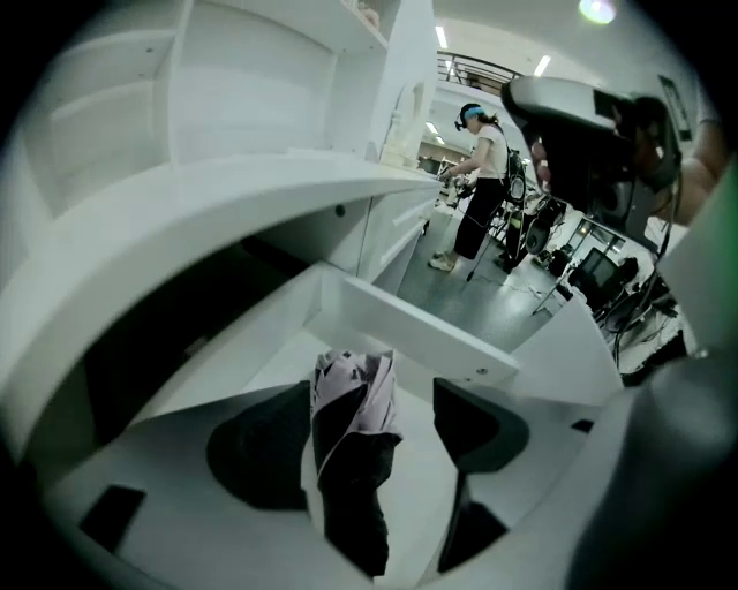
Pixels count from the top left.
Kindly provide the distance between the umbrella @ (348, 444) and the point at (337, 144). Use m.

0.997 m

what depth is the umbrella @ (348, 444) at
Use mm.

96 mm

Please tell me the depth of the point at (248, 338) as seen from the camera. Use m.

0.156 m

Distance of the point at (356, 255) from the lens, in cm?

22.8 cm

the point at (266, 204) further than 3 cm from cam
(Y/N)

Y

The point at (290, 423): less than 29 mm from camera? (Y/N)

N

